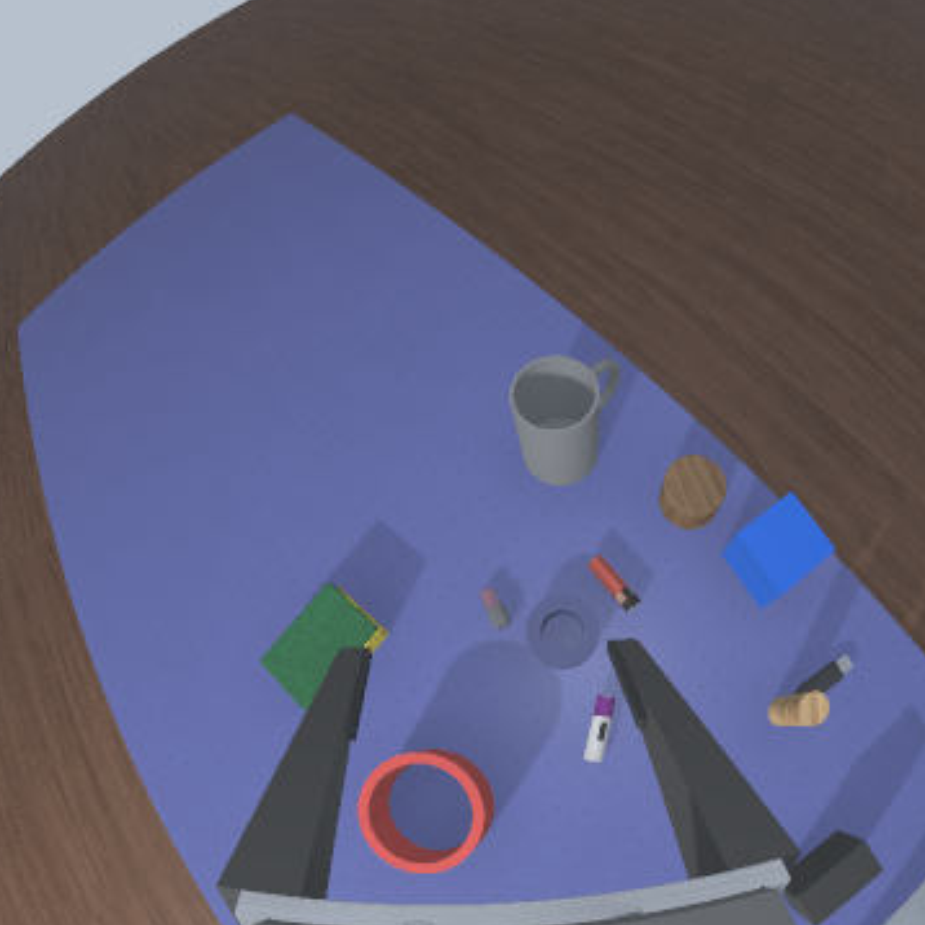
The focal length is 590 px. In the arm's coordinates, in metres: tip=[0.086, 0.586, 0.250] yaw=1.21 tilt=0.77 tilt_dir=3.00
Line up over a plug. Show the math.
Plug: pixel (494, 608)
Spot straight below the gripper: (546, 691)
Offset right in the picture: about -0.037 m
Offset up in the picture: about 0.067 m
Picture right, in the arm's axes = (cos(yaw), sin(yaw)) = (cos(1.21), sin(1.21)) = (0.353, 0.936)
Picture up, in the arm's axes = (-sin(yaw), cos(yaw)) = (-0.936, 0.353)
Move = offset right * picture right + offset up * picture up = -0.037 * (0.353, 0.936) + 0.067 * (-0.936, 0.353) = (-0.076, -0.011) m
Target = tip + move = (0.086, 0.586) + (-0.076, -0.011) = (0.010, 0.575) m
Distance to move = sqrt((-0.076)^2 + (-0.011)^2) = 0.077 m
Already lined up (within 0.02 m)? 0.077 >= 0.02, so no
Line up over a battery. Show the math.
Battery: pixel (600, 729)
Spot straight below the gripper: (546, 691)
Offset right in the picture: about 0.039 m
Offset up in the picture: about -0.032 m
Picture right, in the arm's axes = (cos(yaw), sin(yaw)) = (cos(1.21), sin(1.21)) = (0.353, 0.936)
Picture up, in the arm's axes = (-sin(yaw), cos(yaw)) = (-0.936, 0.353)
Move = offset right * picture right + offset up * picture up = 0.039 * (0.353, 0.936) + (-0.032) * (-0.936, 0.353) = (0.044, 0.025) m
Target = tip + move = (0.086, 0.586) + (0.044, 0.025) = (0.130, 0.611) m
Distance to move = sqrt(0.044^2 + 0.025^2) = 0.051 m
Already lined up (within 0.02 m)? 0.051 >= 0.02, so no
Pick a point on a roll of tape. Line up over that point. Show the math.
Roll of tape: pixel (546, 616)
Spot straight below the gripper: (546, 691)
Offset right in the picture: about 0.004 m
Offset up in the picture: about 0.057 m
Picture right, in the arm's axes = (cos(yaw), sin(yaw)) = (cos(1.21), sin(1.21)) = (0.353, 0.936)
Picture up, in the arm's axes = (-sin(yaw), cos(yaw)) = (-0.936, 0.353)
Move = offset right * picture right + offset up * picture up = 0.004 * (0.353, 0.936) + 0.057 * (-0.936, 0.353) = (-0.052, 0.024) m
Target = tip + move = (0.086, 0.586) + (-0.052, 0.024) = (0.034, 0.610) m
Distance to move = sqrt((-0.052)^2 + 0.024^2) = 0.057 m
Already lined up (within 0.02 m)? 0.057 >= 0.02, so no
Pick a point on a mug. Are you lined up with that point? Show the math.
Mug: pixel (559, 406)
Spot straight below the gripper: (546, 691)
Offset right in the picture: about 0.028 m
Offset up in the picture: about 0.234 m
Picture right, in the arm's axes = (cos(yaw), sin(yaw)) = (cos(1.21), sin(1.21)) = (0.353, 0.936)
Picture up, in the arm's axes = (-sin(yaw), cos(yaw)) = (-0.936, 0.353)
Move = offset right * picture right + offset up * picture up = 0.028 * (0.353, 0.936) + 0.234 * (-0.936, 0.353) = (-0.209, 0.109) m
Target = tip + move = (0.086, 0.586) + (-0.209, 0.109) = (-0.123, 0.695) m
Distance to move = sqrt((-0.209)^2 + 0.109^2) = 0.236 m
Lined up (within 0.02 m)? 0.236 >= 0.02, so no
